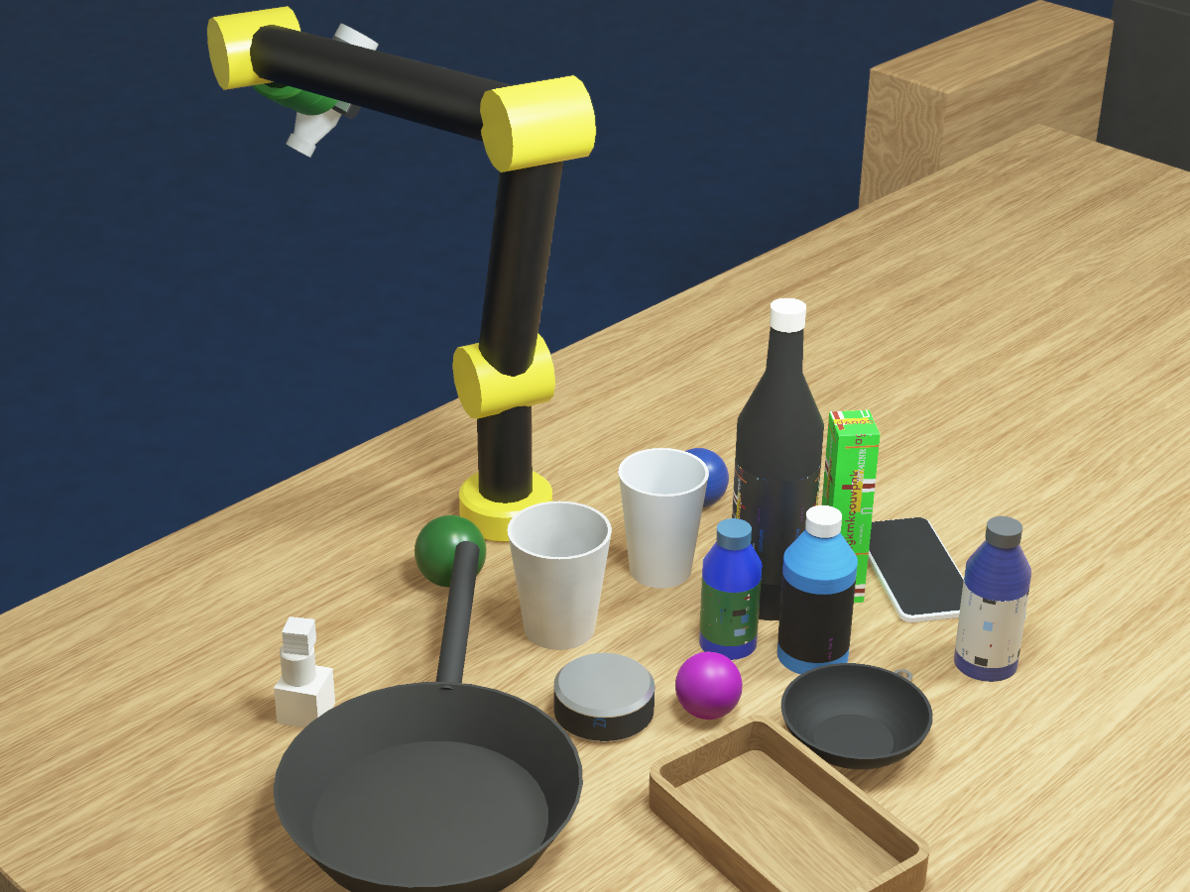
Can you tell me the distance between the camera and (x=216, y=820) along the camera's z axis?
1550mm

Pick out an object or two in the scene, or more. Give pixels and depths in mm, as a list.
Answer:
- bottle [730, 593]: 1694 mm
- phone [915, 570]: 1838 mm

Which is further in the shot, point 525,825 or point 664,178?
point 664,178

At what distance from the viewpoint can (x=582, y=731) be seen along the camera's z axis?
5.342ft

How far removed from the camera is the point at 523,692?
1691 mm

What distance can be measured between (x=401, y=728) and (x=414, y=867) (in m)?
0.153

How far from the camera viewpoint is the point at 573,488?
197.0cm

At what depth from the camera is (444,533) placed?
5.858ft

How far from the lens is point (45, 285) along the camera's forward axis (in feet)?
14.129

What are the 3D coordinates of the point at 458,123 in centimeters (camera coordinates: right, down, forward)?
(-11.6, -27.4, 166.5)

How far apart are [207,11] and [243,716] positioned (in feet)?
14.918

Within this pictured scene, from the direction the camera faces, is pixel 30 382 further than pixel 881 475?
Yes

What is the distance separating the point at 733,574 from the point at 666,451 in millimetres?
181

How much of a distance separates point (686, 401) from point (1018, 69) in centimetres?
133.0

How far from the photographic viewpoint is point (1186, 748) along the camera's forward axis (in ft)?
5.361

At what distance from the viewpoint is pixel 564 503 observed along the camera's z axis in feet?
5.740

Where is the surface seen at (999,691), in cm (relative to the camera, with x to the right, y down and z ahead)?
(34.9, 21.2, 169.7)

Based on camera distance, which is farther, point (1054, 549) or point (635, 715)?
point (1054, 549)
